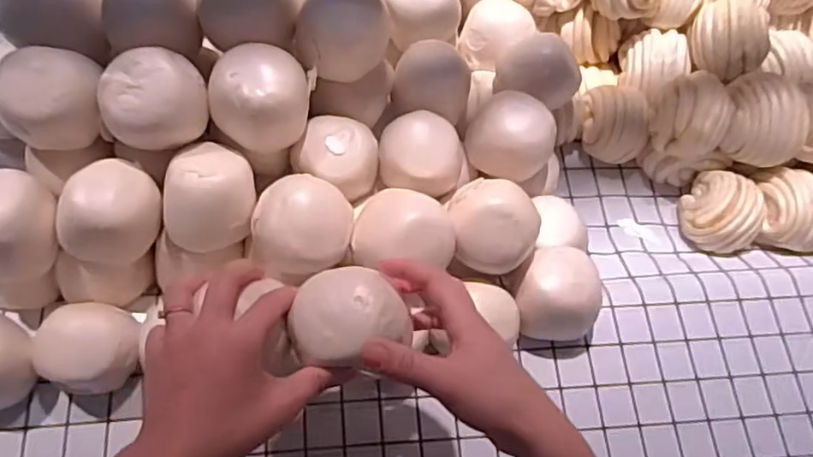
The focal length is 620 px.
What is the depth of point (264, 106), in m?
0.53
